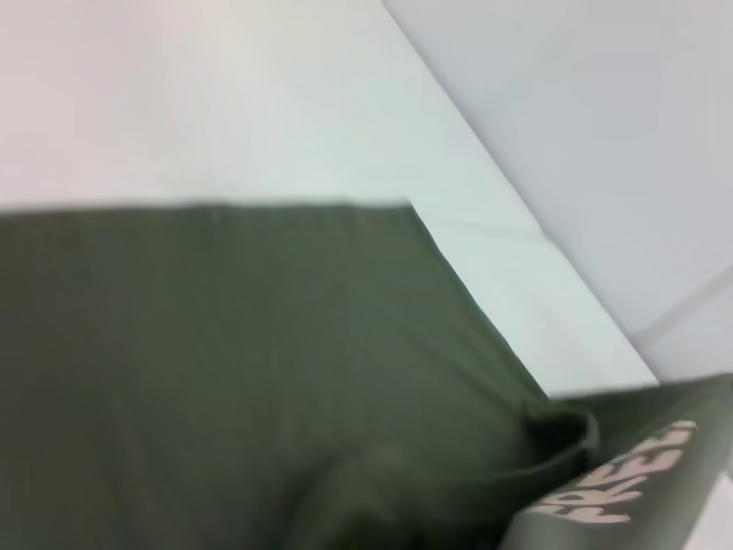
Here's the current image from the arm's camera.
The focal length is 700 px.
the shirt at column 229, row 378 or the counter at column 229, row 104 nearer to camera
shirt
the spot at pixel column 698, row 143 or the spot at pixel column 89, row 287 nearer to camera
spot at pixel column 89, row 287
the spot at pixel column 323, row 448 or the spot at pixel column 517, row 290 nearer to camera
spot at pixel column 323, row 448
the spot at pixel column 201, row 44 or the spot at pixel column 629, row 140 nearer to camera
spot at pixel column 201, row 44
Measure how far the counter at column 229, row 104 and the shirt at column 229, row 378 are from each other. Give it in meters.
0.286
